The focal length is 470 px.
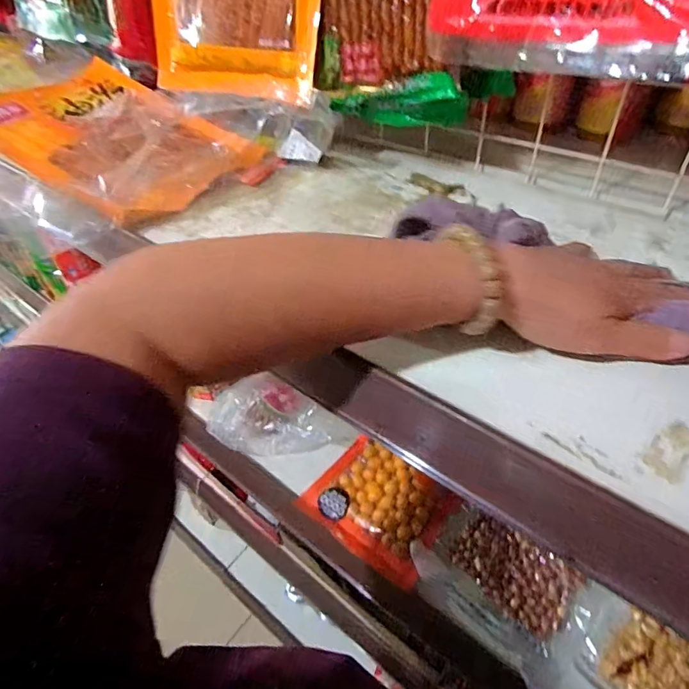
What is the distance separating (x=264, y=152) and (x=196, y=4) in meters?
0.147

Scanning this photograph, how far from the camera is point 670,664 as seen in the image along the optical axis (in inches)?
17.66

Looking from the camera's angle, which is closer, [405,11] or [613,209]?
[405,11]

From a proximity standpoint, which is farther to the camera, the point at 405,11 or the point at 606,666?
the point at 606,666

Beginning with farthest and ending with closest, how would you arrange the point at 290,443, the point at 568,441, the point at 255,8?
the point at 290,443 > the point at 255,8 > the point at 568,441

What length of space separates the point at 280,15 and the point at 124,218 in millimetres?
234

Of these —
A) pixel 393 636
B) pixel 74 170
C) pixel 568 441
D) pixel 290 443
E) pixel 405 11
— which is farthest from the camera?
pixel 393 636

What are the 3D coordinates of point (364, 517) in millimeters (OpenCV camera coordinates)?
(24, 208, 562)

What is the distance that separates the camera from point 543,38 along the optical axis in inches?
12.81

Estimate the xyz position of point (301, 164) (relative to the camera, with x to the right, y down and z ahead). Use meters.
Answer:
(-0.048, -0.202, 0.522)

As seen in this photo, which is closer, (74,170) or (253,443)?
(74,170)

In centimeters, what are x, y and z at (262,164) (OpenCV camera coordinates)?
(-9.2, -20.0, 51.8)

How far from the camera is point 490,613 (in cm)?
48.8

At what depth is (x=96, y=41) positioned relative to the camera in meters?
0.656

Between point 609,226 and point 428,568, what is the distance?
39.5 centimetres

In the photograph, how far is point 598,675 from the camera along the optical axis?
0.451m

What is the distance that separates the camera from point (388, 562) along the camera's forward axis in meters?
0.533

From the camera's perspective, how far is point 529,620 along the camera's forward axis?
483mm

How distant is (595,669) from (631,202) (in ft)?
1.482

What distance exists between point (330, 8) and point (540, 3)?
18.3 cm

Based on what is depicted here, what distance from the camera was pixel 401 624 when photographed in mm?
778

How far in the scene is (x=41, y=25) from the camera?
2.127 ft

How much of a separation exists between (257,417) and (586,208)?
1.567 ft
